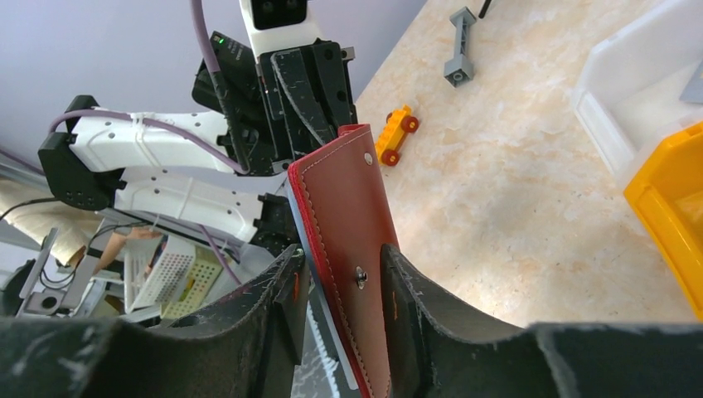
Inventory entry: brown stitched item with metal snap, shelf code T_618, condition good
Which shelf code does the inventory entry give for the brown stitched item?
The shelf code given is T_618.
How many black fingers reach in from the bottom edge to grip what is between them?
two
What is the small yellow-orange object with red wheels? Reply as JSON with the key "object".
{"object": "toy car"}
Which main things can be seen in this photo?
robot arm, brown stitched item, toy car, grey tool-like piece, white container, yellow container, tabletop
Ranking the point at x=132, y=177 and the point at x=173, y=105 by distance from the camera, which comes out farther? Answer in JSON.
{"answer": "point at x=173, y=105"}
